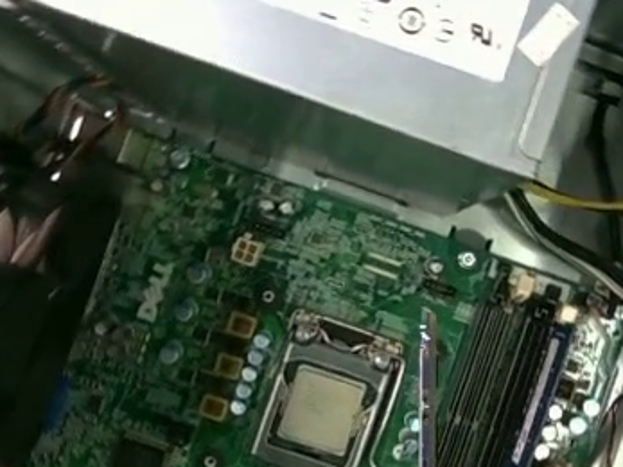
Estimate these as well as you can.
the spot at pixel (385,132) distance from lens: 18 cm.
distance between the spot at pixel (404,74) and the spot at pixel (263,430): 19 cm.
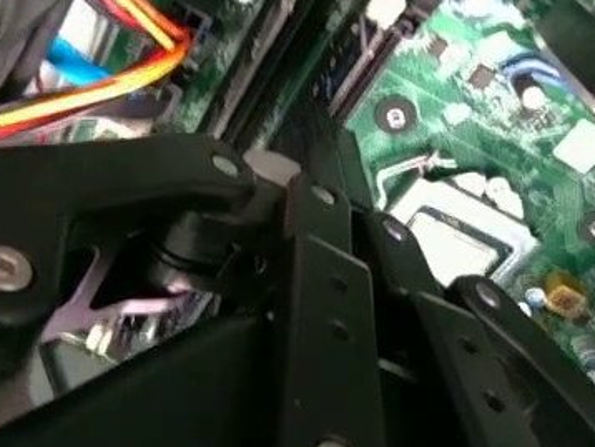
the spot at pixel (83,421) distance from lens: 6 cm.
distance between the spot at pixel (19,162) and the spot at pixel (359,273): 5 cm.
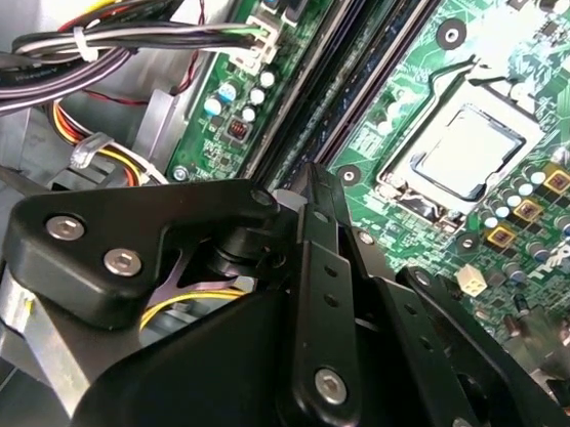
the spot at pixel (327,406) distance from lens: 6 cm.
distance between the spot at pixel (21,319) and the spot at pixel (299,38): 14 cm.
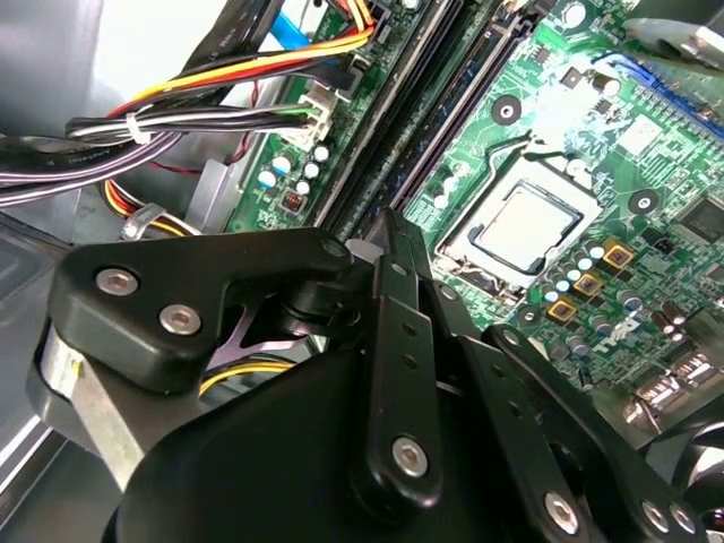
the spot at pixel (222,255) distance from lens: 9 cm.
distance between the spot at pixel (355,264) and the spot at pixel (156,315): 6 cm.
